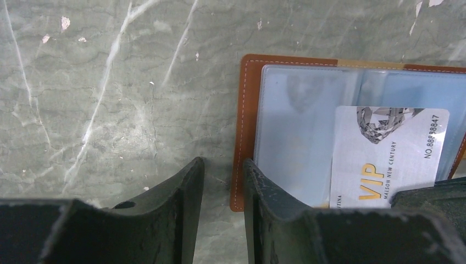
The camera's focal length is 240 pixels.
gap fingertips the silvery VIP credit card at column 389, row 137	9.9 cm
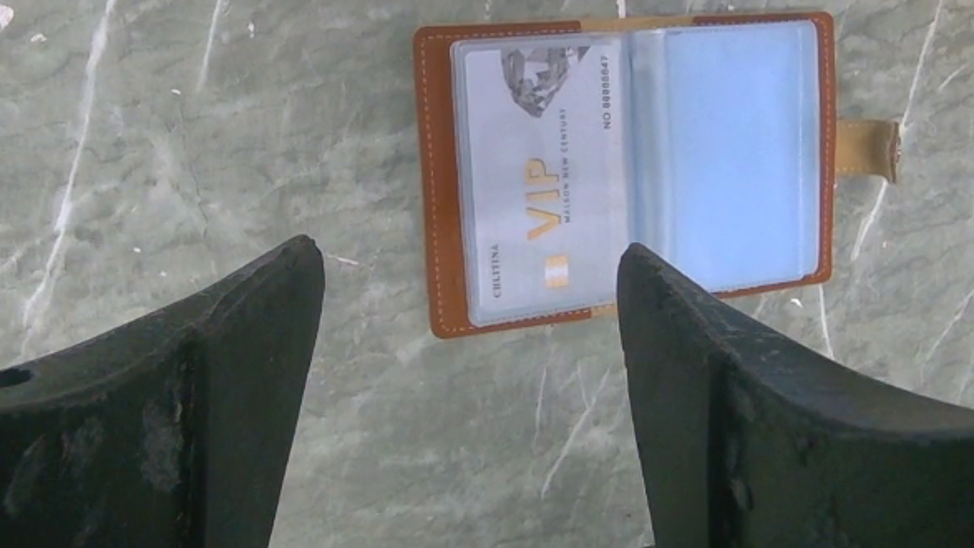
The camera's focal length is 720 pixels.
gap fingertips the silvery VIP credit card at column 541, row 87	10.1 cm
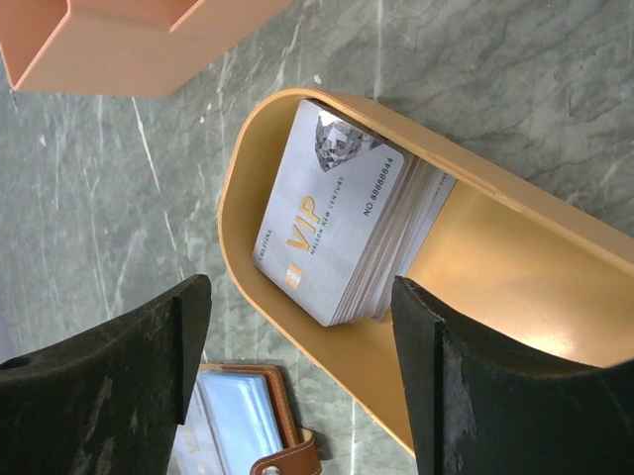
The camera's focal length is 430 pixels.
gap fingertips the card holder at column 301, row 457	14.3 cm
